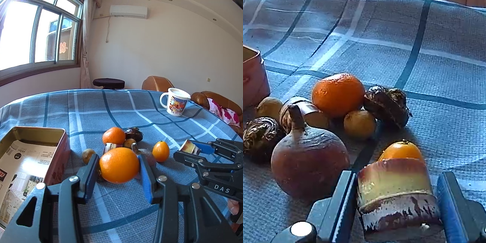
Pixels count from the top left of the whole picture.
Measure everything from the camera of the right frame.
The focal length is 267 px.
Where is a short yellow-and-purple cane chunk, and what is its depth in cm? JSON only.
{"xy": [395, 192], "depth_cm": 9.8}
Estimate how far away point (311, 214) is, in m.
0.09
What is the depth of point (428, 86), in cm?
29.1
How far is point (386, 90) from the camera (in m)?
0.22
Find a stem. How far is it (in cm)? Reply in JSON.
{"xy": [297, 117], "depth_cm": 16.1}
